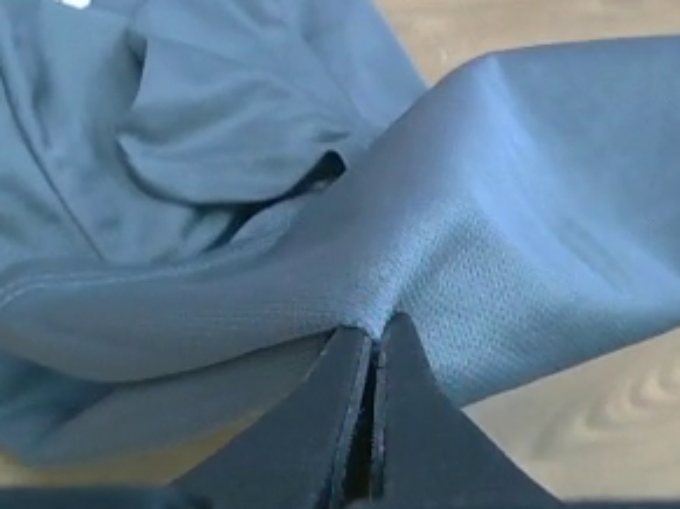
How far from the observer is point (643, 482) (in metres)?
0.39

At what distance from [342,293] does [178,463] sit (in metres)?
0.17

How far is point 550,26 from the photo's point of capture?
1.640 ft

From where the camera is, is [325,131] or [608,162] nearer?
[608,162]

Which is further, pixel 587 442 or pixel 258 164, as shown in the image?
pixel 587 442

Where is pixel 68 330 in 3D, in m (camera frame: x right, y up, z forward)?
(-0.066, -0.018, 0.230)

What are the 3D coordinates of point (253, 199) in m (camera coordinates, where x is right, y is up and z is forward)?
(-0.031, 0.020, 0.342)

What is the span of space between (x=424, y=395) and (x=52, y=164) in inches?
9.75

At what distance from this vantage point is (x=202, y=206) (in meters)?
0.34

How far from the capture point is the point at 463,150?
187mm

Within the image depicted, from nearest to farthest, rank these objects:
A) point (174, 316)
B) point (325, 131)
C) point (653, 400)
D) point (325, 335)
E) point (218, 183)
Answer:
point (325, 335), point (174, 316), point (218, 183), point (325, 131), point (653, 400)

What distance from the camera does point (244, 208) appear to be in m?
0.35

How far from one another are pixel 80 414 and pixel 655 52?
0.19 meters

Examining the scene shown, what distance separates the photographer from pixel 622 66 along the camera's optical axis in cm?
23.9

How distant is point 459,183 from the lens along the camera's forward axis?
17.5 cm

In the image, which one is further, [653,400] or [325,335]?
[653,400]

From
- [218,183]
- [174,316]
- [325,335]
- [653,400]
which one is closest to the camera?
[325,335]

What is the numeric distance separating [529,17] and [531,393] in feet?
0.73

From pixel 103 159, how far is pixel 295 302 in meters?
0.19

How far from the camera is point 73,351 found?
229mm

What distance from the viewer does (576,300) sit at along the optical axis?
17.7 centimetres

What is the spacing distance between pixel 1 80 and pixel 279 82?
10.4cm

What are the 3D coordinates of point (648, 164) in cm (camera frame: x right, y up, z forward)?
(7.9, 2.3, 22.9)
